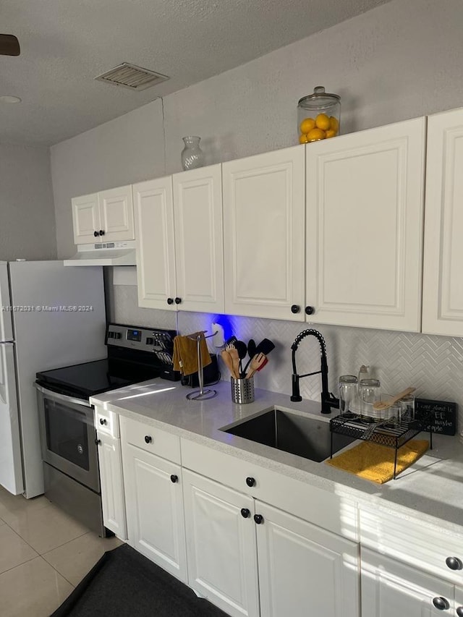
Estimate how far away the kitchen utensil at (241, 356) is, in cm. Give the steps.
Edges: (235, 339), (243, 377)
Physical size across the line of sight ≈ 20.6 cm
Size in the image = √((243 - 235)² + (377 - 339)²) = 39 px
Focal length ≈ 470 px
Distance from the camera = focal length · physical size / size in the image = 470 · 20.6 / 39 = 248.3 cm
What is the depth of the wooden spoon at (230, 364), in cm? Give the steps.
Edges: (231, 350), (234, 378)
Physical size across the line of sight ≈ 14.7 cm
Size in the image = √((234 - 231)² + (378 - 350)²) = 28 px
Distance from the camera = focal length · physical size / size in the image = 470 · 14.7 / 28 = 246.8 cm
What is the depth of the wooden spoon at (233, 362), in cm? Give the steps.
Edges: (230, 347), (238, 378)
Physical size across the line of sight ≈ 16.4 cm
Size in the image = √((238 - 230)² + (378 - 347)²) = 32 px
Distance from the camera = focal length · physical size / size in the image = 470 · 16.4 / 32 = 240.9 cm
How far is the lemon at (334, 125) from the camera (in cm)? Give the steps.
Edges: (334, 116), (333, 136)
Physical size across the line of sight ≈ 8.1 cm
Size in the image = √((334 - 333)² + (136 - 116)²) = 20 px
Distance from the camera = focal length · physical size / size in the image = 470 · 8.1 / 20 = 190.3 cm
